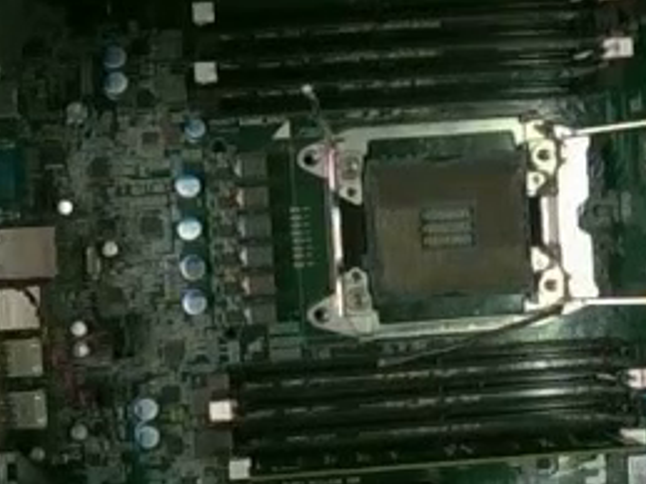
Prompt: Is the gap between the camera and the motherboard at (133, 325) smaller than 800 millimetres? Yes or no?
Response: Yes

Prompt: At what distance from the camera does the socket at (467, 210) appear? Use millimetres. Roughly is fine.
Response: 365

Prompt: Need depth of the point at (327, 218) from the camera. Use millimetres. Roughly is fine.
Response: 356

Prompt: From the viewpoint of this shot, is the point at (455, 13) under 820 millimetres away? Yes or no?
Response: Yes

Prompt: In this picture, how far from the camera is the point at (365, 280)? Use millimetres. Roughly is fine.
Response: 359

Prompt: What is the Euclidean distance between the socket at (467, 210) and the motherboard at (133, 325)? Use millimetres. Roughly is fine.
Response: 127

